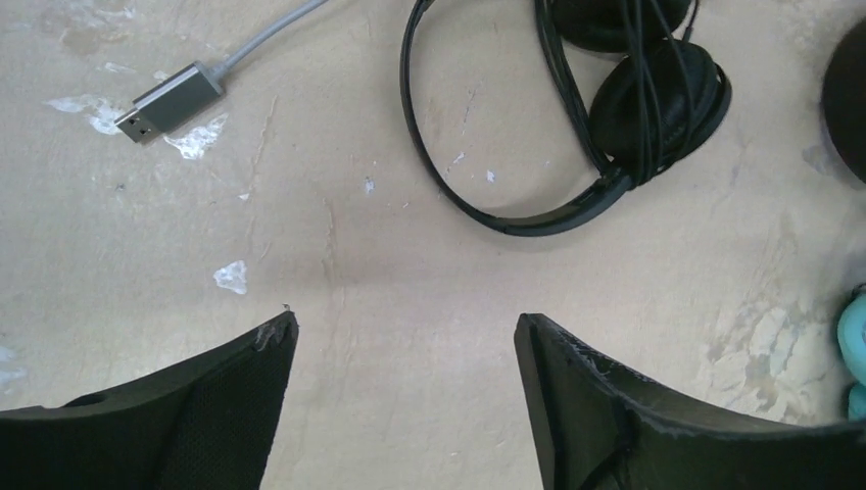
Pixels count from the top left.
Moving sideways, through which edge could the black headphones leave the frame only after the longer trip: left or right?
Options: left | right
left

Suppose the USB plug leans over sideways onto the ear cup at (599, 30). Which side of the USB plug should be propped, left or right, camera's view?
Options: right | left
right

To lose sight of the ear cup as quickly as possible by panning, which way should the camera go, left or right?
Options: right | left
left

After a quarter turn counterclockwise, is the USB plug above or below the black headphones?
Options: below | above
below

